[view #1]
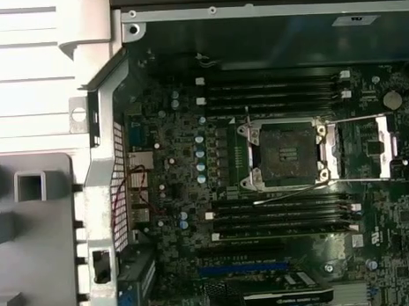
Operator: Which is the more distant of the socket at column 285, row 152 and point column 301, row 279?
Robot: The socket at column 285, row 152.
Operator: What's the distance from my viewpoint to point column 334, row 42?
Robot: Approximately 30.2 centimeters.
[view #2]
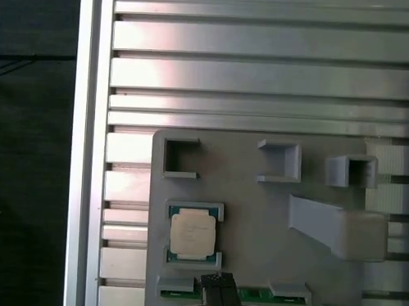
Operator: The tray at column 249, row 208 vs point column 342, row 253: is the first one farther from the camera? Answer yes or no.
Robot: Yes.
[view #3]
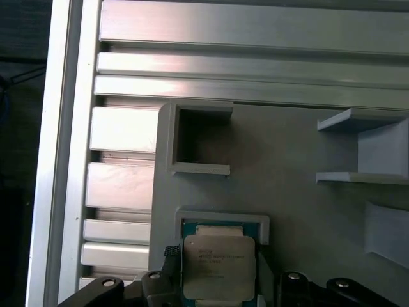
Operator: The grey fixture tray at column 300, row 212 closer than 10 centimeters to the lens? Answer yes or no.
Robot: No.
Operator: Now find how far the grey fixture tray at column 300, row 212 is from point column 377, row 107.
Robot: Approximately 9.2 centimeters.
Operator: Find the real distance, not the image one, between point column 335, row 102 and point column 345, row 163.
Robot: Approximately 4.4 centimeters.
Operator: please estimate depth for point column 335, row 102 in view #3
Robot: Approximately 17.7 centimeters.
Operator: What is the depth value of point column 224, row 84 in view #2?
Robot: Approximately 34.2 centimeters.
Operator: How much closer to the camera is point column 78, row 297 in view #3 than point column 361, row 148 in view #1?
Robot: 27.5 centimeters.
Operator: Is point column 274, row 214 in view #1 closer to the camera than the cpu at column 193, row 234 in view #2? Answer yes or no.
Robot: No.
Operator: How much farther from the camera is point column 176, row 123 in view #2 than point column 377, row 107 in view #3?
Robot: 16.4 centimeters.
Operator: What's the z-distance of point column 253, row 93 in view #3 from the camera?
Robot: Approximately 17.8 centimeters.
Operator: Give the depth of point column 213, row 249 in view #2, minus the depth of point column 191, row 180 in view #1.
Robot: -5.0 centimeters.
